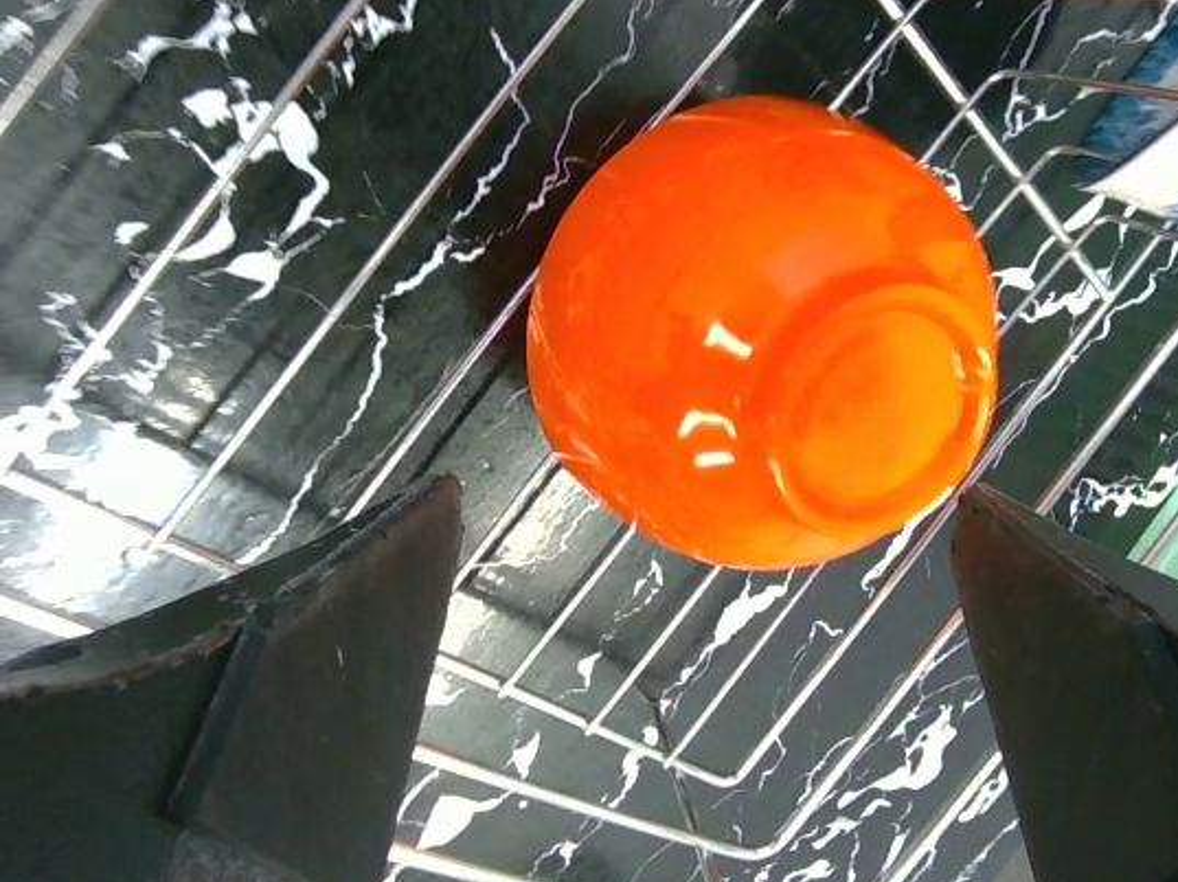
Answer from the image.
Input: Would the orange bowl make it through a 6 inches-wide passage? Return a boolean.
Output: True
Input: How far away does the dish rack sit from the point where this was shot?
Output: 12.0 inches.
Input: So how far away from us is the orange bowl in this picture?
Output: 6.1 inches.
